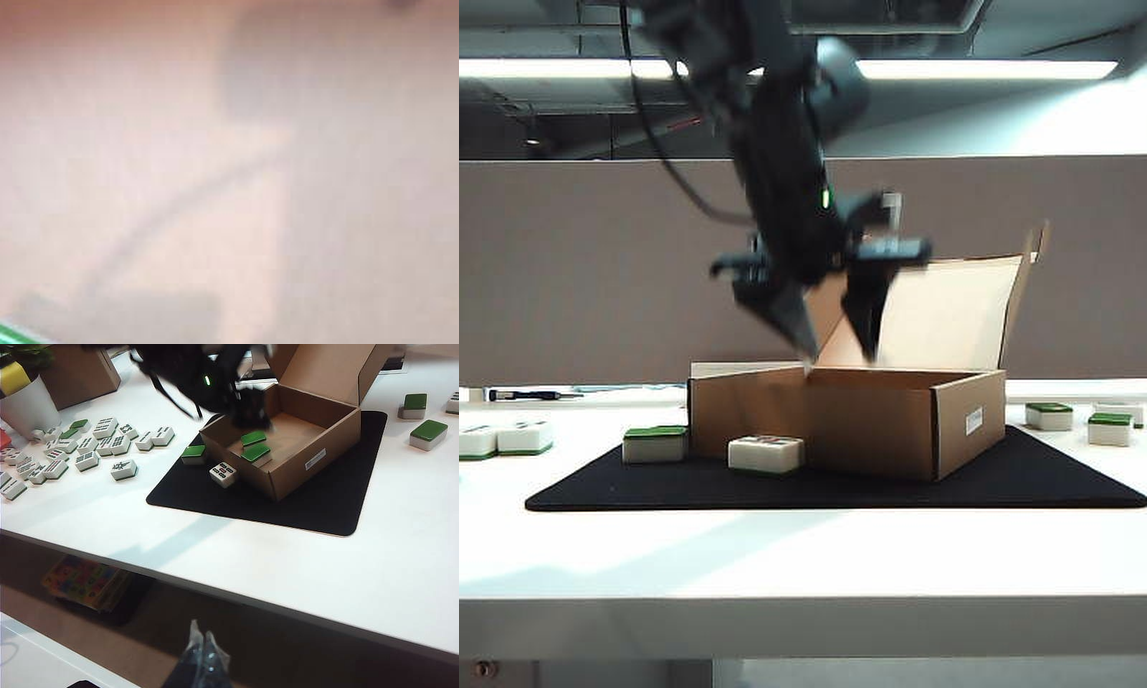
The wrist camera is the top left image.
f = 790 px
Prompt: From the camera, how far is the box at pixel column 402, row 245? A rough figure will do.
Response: That's 18 cm.

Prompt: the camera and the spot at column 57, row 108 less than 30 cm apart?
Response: yes

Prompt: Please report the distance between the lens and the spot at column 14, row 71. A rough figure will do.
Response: The camera is 19 cm from the spot at column 14, row 71.

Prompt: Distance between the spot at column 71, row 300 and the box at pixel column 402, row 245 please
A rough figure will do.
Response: Estimated: 8 cm.

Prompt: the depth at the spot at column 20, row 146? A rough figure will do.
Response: 19 cm, roughly.

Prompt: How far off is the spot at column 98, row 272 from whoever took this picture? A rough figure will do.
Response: 18 cm, roughly.

